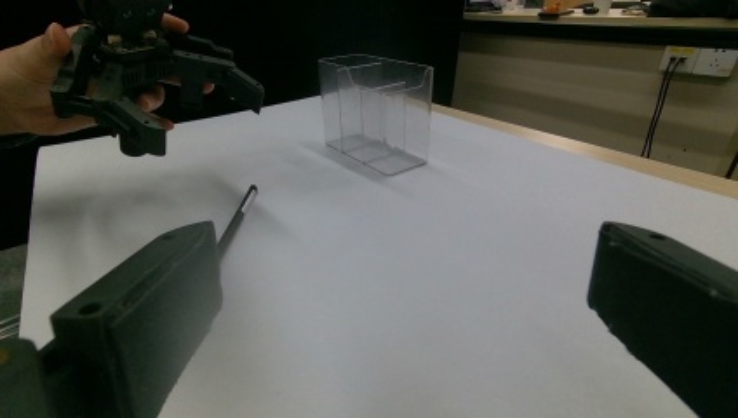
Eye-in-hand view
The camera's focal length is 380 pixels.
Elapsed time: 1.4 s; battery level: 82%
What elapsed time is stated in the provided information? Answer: 1.4 s
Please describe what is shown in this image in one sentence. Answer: A white tabletop holds a clear divided container and a dark pen, with black gripper jaws in the foreground and a hand holding a black mechanical device at the left.
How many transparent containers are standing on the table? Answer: One container
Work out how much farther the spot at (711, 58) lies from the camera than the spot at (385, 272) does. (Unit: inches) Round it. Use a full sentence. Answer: Subtracting the depth of the spot at (385, 272) from that of the spot at (711, 58) gives 32 inches.
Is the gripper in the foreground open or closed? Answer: The gripper is open.
